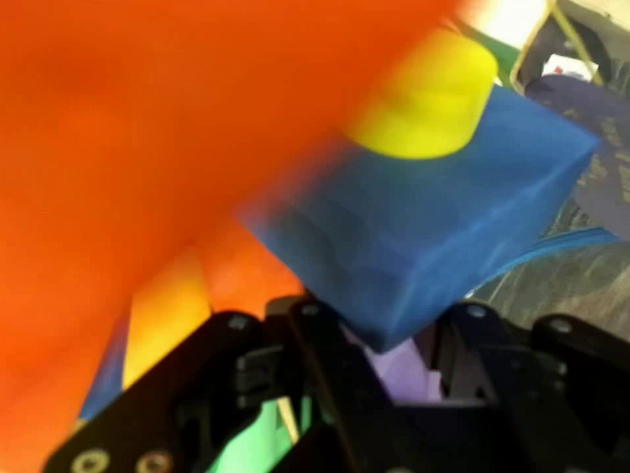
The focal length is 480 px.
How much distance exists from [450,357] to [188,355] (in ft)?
0.232

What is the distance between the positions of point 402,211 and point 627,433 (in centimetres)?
6.7

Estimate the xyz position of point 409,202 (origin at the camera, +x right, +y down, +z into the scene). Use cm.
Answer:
(2.4, -0.9, 12.4)

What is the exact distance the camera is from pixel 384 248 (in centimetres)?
11.7

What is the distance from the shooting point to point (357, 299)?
12.2 cm

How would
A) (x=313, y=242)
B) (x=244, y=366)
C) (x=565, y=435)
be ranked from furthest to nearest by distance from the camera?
1. (x=313, y=242)
2. (x=244, y=366)
3. (x=565, y=435)

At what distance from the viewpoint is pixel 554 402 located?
9.0 centimetres

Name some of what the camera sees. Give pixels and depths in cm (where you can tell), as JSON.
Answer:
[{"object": "yellow block", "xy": [427, 102]}, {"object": "blue block", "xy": [417, 216], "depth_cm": 12.1}, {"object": "large orange block", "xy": [88, 164]}]

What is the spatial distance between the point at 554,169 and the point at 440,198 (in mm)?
32

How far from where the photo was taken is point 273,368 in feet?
0.382

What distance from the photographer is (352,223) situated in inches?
4.86

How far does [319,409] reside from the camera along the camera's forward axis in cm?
9.0

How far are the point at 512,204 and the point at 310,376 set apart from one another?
6.8 centimetres

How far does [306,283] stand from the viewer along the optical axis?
5.32 inches

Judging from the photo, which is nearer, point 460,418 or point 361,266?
point 460,418

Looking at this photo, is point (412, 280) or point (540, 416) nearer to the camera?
point (540, 416)

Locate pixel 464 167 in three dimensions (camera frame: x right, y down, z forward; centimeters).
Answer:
(3.9, -1.8, 13.0)

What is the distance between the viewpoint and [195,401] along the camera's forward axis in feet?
0.301
